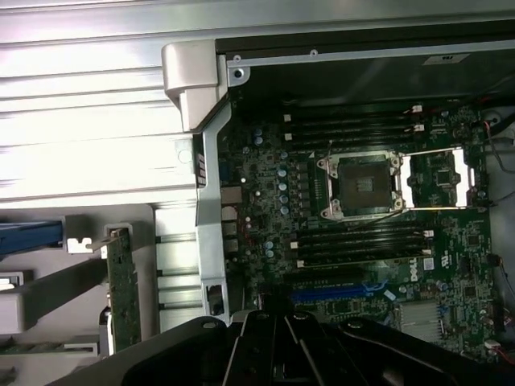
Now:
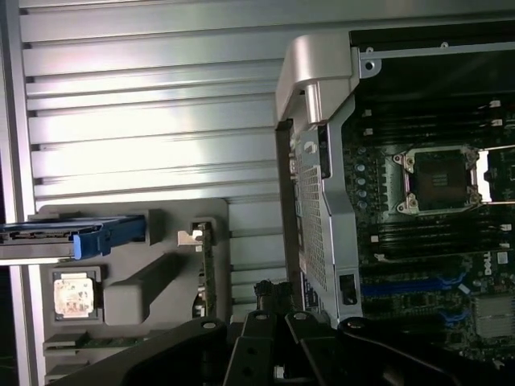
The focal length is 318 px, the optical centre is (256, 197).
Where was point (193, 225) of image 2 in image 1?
[110, 231]
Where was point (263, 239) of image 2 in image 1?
[189, 244]
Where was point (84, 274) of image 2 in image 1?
[7, 280]
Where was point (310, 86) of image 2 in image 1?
[181, 94]
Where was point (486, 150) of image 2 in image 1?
[408, 156]
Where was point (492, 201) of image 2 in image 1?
[416, 207]
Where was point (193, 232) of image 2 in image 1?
[83, 240]
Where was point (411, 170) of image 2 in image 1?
[335, 176]
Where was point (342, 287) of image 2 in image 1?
[209, 298]
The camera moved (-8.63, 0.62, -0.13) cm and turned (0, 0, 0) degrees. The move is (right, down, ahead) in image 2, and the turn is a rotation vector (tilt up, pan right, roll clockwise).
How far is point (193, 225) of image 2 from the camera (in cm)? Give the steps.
Same point in image 1: (110, 231)
Lens distortion: small
Without the rotation = (110, 231) rotated by (0, 0, 0) degrees = (110, 231)
Shift in x = 110 − 193 = -83 px
Pixels from centre = 110 − 256 = -146 px
Depth = (focal length × move right − pixels from centre × move ahead) / shift = (318 × (-8.63) − (-146) × (-0.13)) / (-83) = (-2744.34 − 18.98) / (-83) = -2763.32 / (-83) = 33.3 cm
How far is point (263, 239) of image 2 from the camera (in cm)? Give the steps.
Same point in image 1: (189, 244)
Lens distortion: small
Without the rotation = (189, 244) rotated by (0, 0, 0) degrees = (189, 244)
Shift in x = 189 − 263 = -74 px
Pixels from centre = 189 − 256 = -67 px
Depth = (focal length × move right − pixels from centre × move ahead) / shift = (318 × (-8.63) − (-67) × (-0.13)) / (-74) = (-2744.34 − 8.71) / (-74) = -2753.05 / (-74) = 37.2 cm
